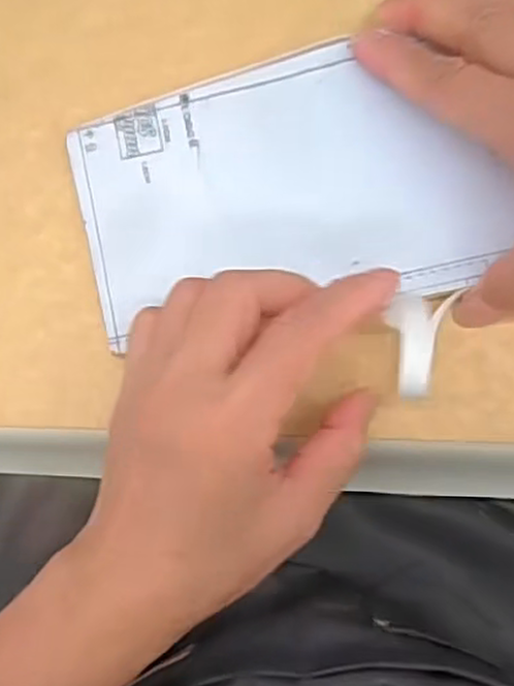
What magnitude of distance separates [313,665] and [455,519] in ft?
0.453

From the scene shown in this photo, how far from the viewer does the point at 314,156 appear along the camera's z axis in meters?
0.323

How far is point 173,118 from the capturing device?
0.324m

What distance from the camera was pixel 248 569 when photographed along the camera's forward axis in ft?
0.850

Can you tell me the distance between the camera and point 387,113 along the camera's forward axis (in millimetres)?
320

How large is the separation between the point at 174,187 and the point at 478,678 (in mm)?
256

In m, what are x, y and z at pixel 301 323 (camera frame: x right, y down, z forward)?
(0.014, -0.006, 0.254)

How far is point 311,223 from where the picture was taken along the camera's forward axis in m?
0.321

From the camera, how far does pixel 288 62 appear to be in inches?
12.87

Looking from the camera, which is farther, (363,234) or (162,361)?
(363,234)

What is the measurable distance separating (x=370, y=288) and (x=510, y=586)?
23.7cm

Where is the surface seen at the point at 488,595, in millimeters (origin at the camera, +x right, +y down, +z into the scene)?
(125, 140, 420)

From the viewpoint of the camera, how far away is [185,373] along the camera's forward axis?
0.251 metres

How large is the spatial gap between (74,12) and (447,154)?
178mm

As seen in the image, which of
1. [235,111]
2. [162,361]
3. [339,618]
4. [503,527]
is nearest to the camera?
[162,361]

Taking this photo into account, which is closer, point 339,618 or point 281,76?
point 281,76

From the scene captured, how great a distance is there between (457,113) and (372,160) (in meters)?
0.045

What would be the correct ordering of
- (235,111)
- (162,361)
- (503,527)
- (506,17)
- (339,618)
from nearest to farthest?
(162,361), (506,17), (235,111), (339,618), (503,527)

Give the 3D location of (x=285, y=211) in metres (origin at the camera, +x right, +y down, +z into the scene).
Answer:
(0.010, -0.055, 0.322)

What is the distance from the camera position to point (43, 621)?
25.3 cm

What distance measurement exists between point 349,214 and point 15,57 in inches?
6.66

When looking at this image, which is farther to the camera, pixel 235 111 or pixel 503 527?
pixel 503 527

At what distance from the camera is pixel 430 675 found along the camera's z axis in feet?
1.100
